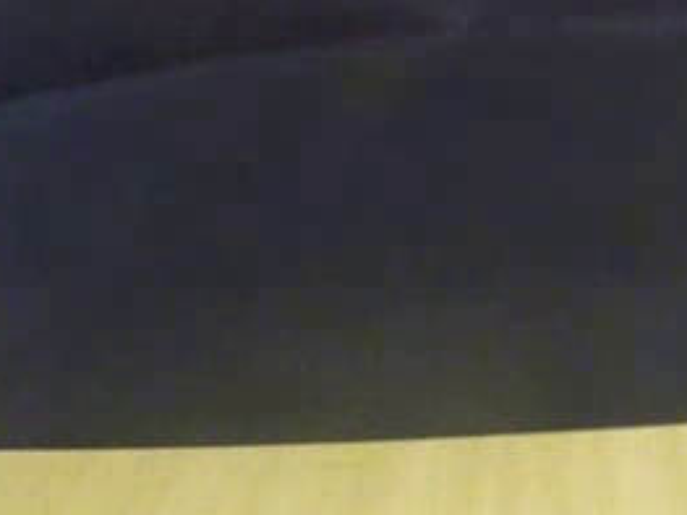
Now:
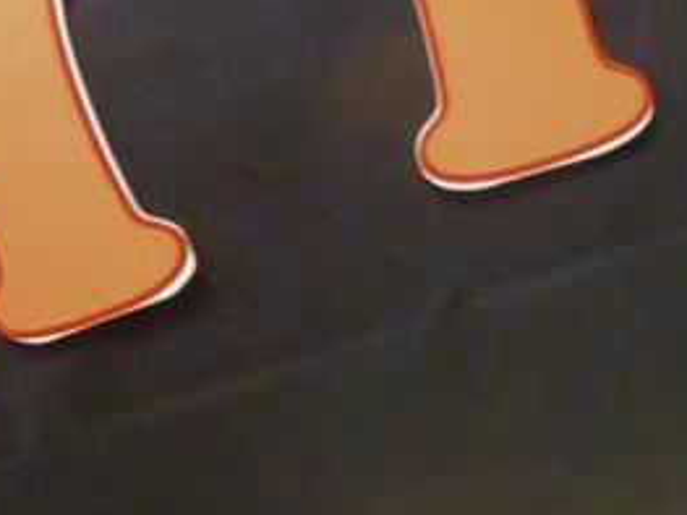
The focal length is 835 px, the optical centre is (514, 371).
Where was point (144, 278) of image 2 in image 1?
out of view
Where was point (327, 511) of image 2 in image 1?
out of view
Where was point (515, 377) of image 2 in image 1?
out of view
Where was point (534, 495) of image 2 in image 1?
out of view
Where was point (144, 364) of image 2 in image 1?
out of view
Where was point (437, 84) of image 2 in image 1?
out of view
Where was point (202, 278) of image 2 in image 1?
out of view
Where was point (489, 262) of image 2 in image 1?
out of view
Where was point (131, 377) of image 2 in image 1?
out of view
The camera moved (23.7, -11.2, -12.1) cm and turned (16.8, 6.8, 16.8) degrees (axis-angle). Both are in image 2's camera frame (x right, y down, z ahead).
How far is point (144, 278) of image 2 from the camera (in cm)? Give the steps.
In image 1: out of view, so can't triangulate
Estimated depth ≈ 50.2 cm
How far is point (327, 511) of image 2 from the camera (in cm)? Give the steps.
In image 1: out of view, so can't triangulate
Estimated depth ≈ 59.3 cm
